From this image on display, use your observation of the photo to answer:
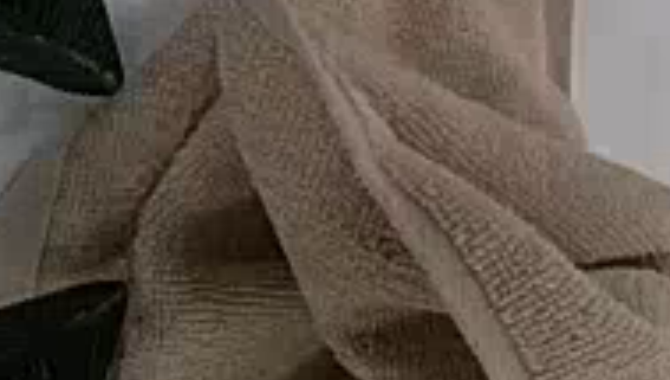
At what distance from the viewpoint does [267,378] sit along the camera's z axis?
0.667ft

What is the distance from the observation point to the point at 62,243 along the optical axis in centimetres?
19.5

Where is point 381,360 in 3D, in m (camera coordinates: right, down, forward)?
(0.011, 0.040, 0.180)

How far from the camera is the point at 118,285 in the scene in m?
0.193

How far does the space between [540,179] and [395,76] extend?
0.044 meters

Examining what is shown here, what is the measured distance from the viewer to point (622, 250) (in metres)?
0.185

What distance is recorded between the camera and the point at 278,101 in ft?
0.549

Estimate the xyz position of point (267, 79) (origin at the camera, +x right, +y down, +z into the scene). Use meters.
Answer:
(-0.014, -0.024, 0.168)

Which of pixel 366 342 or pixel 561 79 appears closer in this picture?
pixel 366 342

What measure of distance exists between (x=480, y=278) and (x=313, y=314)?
51 millimetres

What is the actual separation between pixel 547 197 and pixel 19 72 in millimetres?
126

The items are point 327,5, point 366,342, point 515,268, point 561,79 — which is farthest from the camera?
point 561,79

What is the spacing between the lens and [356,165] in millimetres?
150

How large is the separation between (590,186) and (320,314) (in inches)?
2.90

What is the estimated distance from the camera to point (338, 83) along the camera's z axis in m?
0.161

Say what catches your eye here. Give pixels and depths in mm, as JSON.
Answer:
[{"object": "towel", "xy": [430, 207], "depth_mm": 146}]

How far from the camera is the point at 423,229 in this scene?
5.71 inches

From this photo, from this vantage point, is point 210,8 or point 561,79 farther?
point 561,79
